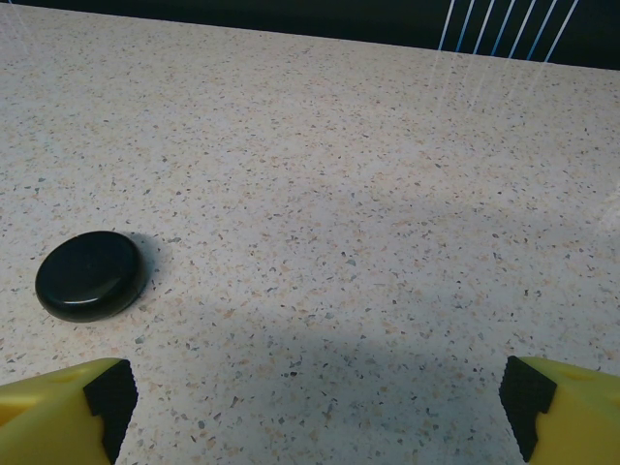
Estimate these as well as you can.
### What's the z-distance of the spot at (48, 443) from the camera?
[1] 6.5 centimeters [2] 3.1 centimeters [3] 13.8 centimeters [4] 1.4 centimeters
[1]

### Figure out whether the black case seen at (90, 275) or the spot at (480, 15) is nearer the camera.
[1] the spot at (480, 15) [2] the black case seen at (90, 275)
[2]

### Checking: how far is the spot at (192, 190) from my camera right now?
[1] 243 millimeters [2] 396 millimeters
[1]

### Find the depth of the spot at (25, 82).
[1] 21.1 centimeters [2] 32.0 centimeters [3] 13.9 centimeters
[2]

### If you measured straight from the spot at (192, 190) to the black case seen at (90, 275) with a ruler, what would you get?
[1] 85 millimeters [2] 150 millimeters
[1]

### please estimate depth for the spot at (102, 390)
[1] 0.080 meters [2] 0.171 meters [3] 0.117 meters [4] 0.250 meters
[1]

